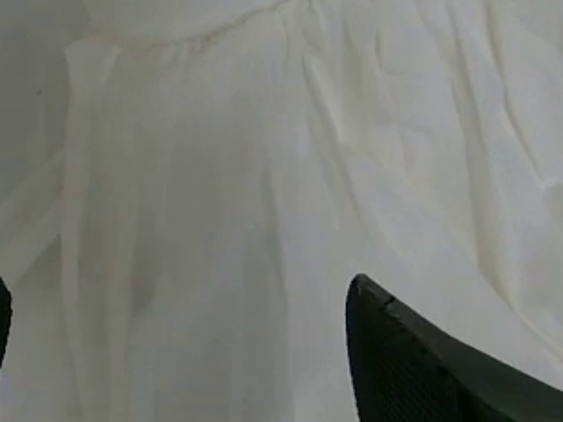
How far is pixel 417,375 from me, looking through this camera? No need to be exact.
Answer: Maybe 0.10m.
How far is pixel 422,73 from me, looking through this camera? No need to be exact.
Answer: Maybe 0.25m.
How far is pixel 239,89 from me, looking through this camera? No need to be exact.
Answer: Maybe 0.24m.
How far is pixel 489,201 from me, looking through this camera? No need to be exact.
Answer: Maybe 0.27m.
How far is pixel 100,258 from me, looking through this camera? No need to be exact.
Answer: Maybe 0.23m.
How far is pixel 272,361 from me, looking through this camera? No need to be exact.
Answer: Maybe 0.26m.
